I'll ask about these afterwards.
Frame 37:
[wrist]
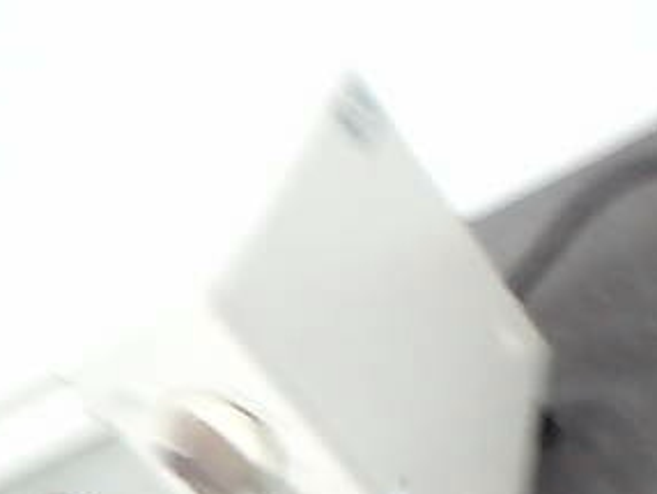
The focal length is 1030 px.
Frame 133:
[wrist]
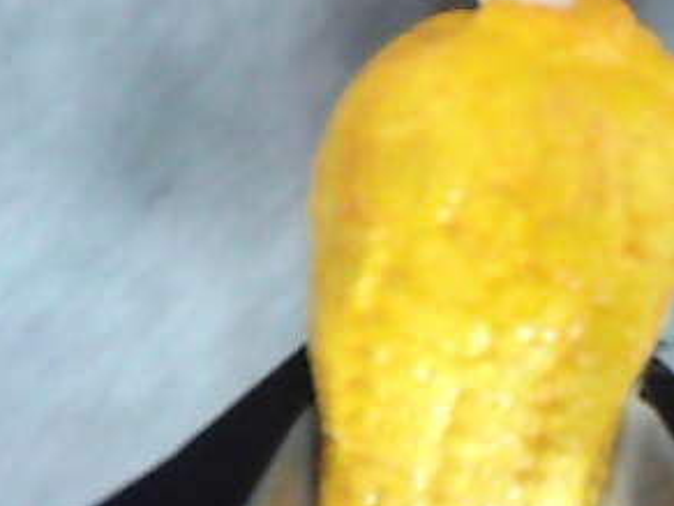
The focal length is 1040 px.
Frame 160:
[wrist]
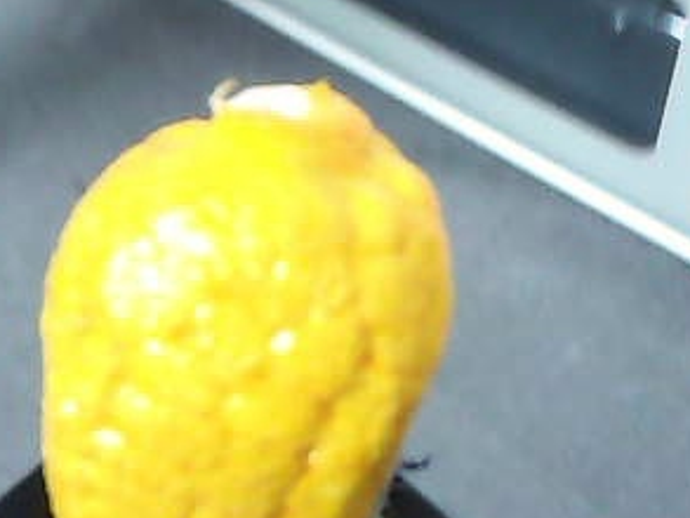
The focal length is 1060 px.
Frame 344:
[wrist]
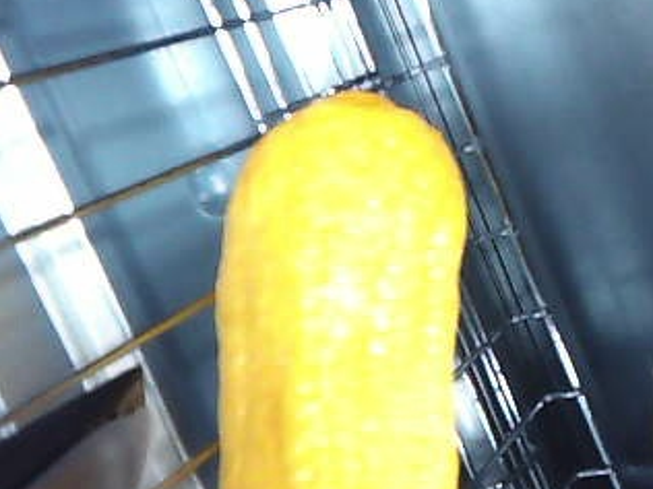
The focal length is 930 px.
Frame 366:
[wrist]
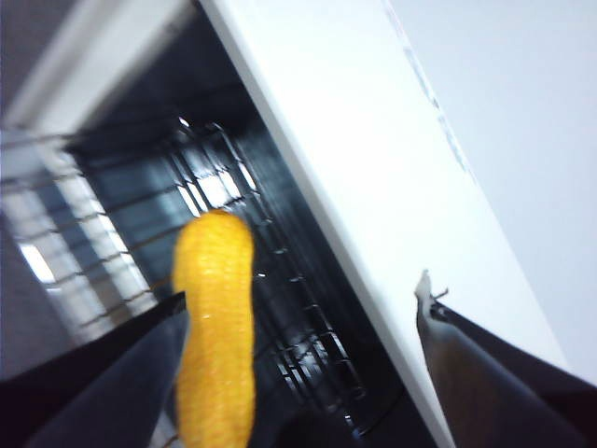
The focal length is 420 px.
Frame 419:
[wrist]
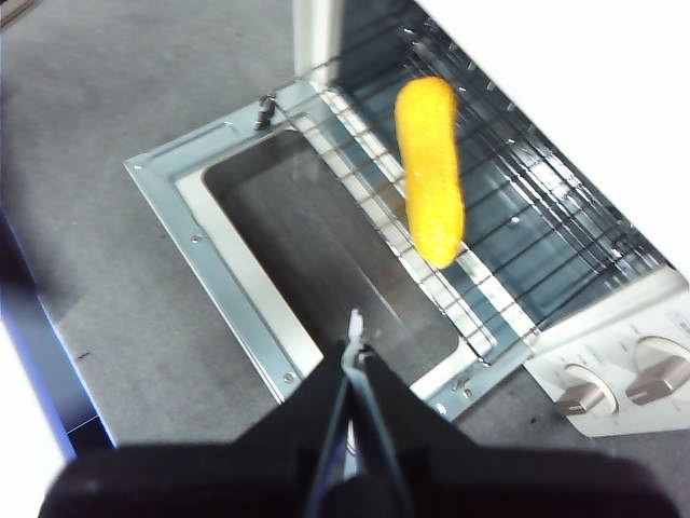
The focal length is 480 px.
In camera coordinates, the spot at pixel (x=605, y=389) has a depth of 28 centimetres.
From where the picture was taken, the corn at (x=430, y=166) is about 31 centimetres away.
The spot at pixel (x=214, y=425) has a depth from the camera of 34 centimetres.
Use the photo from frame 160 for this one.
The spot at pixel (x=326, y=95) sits 10 centimetres from the camera.
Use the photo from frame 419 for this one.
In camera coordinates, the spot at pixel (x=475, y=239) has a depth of 38 centimetres.
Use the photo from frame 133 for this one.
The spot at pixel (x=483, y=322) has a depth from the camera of 9 centimetres.
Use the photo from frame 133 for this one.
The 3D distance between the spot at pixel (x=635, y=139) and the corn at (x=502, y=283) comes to 2 centimetres.
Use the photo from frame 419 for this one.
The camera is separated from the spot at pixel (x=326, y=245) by 40 centimetres.
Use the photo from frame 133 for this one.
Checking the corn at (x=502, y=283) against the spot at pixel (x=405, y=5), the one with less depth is the corn at (x=502, y=283).
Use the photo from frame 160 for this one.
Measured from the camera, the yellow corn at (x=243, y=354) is 9 centimetres away.
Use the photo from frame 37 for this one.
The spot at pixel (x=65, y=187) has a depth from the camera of 86 centimetres.
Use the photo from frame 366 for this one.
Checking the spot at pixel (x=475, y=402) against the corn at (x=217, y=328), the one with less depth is the spot at pixel (x=475, y=402).
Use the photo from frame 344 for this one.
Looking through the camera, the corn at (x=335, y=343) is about 15 centimetres away.
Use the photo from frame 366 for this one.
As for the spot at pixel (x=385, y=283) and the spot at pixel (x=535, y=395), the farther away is the spot at pixel (x=385, y=283).
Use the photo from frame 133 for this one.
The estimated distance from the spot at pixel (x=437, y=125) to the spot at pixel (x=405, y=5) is 4 centimetres.
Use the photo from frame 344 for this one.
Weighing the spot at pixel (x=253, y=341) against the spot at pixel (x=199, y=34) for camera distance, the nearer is the spot at pixel (x=253, y=341).
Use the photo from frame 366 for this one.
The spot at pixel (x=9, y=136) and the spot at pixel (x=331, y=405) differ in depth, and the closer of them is the spot at pixel (x=9, y=136).
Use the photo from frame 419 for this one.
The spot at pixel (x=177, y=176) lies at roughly 36 centimetres from the camera.
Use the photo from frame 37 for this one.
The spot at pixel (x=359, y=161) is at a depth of 44 centimetres.
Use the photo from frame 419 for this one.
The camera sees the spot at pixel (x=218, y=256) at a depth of 34 centimetres.
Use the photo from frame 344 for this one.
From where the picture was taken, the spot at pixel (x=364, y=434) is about 14 centimetres away.
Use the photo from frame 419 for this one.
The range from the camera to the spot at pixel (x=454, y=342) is 38 centimetres.
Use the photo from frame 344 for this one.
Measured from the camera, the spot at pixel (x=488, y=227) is 30 centimetres away.
